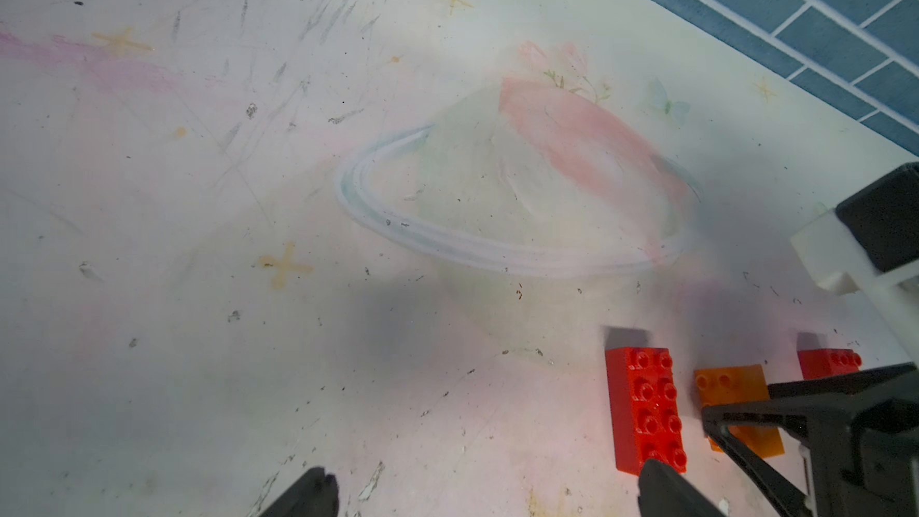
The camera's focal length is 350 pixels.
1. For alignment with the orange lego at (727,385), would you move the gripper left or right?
Right.
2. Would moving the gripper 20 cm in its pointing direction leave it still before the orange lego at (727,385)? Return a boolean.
False
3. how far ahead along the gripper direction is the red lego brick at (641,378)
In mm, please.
Around 88 mm.
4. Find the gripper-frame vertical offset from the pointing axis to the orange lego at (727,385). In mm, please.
Down by 68 mm.
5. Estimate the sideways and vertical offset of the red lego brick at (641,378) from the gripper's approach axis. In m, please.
Right by 0.087 m; down by 0.051 m.
